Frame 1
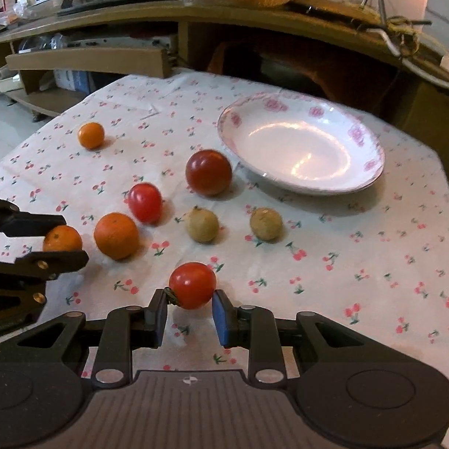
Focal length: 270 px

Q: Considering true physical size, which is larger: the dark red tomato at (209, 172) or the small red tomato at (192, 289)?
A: dark red tomato
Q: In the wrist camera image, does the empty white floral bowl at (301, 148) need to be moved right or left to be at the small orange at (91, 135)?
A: left
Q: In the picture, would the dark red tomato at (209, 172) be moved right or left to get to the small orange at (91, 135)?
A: left
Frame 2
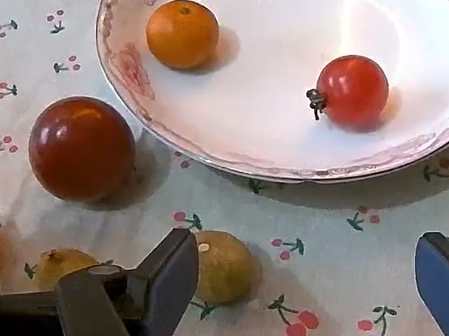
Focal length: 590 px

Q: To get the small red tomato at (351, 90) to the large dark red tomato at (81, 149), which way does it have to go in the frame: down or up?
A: down
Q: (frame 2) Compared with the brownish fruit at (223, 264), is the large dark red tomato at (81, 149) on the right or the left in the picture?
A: left
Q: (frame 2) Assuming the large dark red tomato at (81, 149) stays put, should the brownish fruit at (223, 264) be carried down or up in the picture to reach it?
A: up
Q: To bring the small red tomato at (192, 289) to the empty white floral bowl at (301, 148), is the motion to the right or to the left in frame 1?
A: right
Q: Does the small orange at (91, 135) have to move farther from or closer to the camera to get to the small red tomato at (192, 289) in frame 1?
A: closer
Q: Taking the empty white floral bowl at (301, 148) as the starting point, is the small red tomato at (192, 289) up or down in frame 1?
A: down
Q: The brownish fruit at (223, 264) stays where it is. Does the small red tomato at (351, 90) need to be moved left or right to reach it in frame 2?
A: left
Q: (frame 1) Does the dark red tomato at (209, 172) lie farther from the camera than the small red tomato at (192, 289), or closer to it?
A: farther
